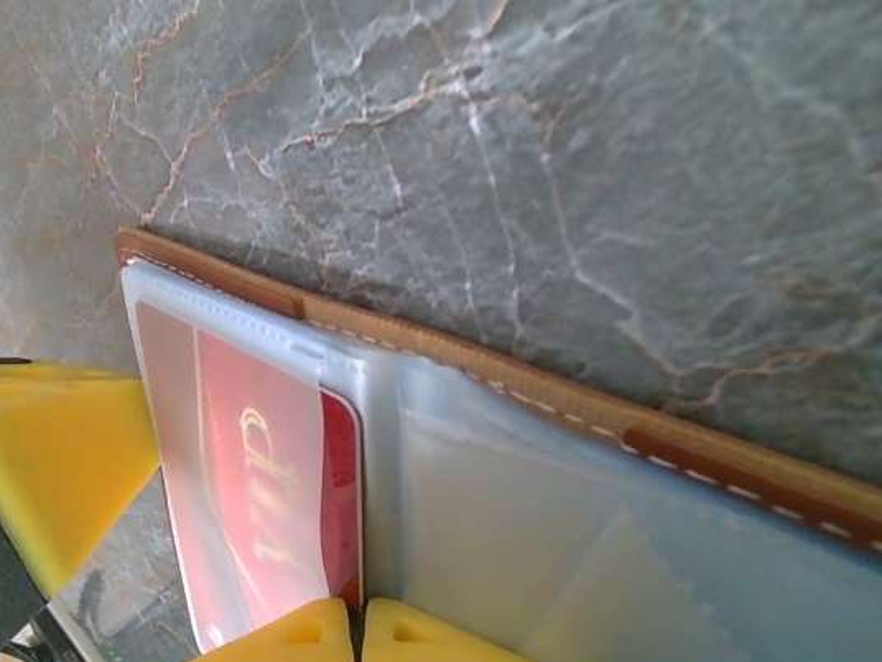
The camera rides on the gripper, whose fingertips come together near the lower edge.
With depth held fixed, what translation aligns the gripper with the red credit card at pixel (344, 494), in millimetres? 3 mm to the left and 22 mm up
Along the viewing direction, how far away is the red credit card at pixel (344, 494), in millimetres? 86 mm
